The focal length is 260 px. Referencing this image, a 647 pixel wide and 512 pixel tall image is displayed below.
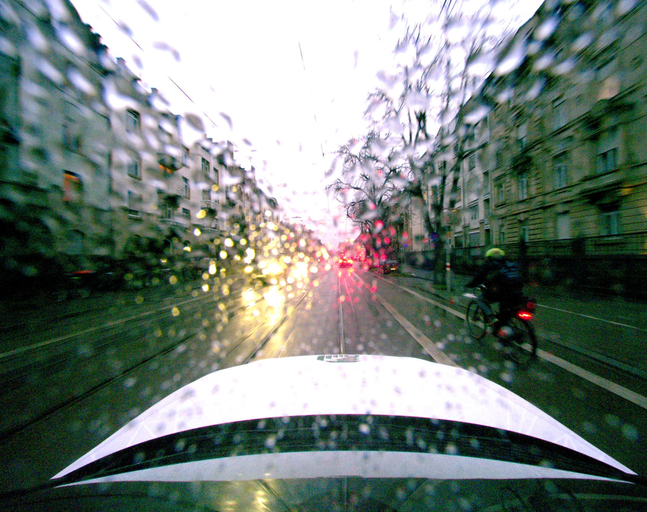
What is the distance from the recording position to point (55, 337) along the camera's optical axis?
5933mm

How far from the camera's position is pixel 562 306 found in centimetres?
706

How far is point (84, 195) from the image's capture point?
60.3 feet

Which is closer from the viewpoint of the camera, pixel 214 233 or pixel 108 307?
pixel 108 307

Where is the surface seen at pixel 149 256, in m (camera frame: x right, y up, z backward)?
(-10.34, -0.04, -15.98)

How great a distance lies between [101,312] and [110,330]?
348cm

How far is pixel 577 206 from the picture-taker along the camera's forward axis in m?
15.4

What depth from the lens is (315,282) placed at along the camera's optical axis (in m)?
16.1

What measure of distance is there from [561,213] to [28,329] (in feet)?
85.4

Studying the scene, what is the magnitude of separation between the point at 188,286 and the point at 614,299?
1879cm

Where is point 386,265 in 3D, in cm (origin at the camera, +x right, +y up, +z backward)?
(581, -87, -2350)

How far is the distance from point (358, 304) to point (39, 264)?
1211 cm

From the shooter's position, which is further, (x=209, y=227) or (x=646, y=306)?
(x=209, y=227)

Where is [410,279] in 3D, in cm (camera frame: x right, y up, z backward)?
(613, -160, -1805)

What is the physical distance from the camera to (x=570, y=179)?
15884 mm

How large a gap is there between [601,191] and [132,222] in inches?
1283

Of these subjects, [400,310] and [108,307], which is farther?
[108,307]

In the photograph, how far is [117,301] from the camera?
10745 mm

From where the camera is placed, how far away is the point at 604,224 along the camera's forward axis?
14.1 m

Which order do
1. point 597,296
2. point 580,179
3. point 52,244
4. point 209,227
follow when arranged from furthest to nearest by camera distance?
point 209,227 → point 52,244 → point 580,179 → point 597,296

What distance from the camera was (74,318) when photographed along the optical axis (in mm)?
8229

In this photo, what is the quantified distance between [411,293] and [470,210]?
2289 centimetres

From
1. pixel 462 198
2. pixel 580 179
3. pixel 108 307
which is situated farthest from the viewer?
pixel 462 198
